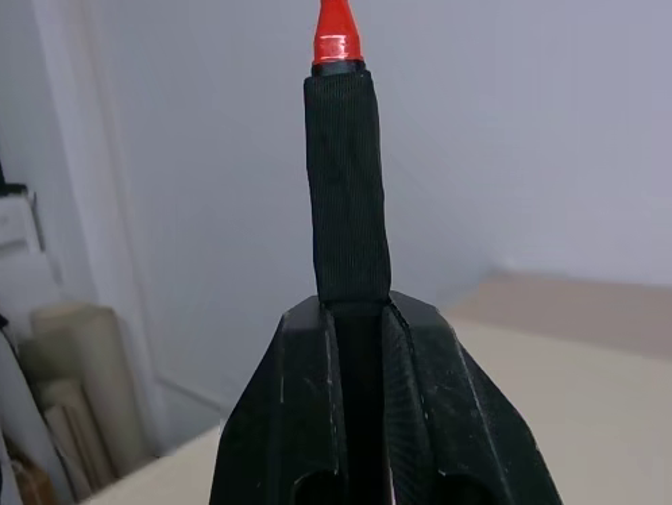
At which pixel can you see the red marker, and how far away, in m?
(333, 19), 0.101 m

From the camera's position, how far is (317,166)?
98 mm

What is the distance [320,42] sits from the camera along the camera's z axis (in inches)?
3.95

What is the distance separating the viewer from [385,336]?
3.44 inches

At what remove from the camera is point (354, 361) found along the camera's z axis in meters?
0.09

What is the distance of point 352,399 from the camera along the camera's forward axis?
0.09 metres

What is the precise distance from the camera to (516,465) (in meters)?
0.06

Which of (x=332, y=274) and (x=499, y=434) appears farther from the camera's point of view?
(x=332, y=274)

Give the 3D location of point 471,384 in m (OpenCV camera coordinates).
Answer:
(0.018, 0.017, 0.070)

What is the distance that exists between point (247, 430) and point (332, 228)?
0.04 m

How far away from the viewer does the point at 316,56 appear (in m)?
0.10

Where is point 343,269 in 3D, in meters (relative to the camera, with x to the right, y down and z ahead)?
(0.001, 0.003, 0.094)

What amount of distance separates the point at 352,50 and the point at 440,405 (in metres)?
0.07

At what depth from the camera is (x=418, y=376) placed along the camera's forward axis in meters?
0.07

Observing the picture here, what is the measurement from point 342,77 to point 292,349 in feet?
0.17

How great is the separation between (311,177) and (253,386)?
43 mm
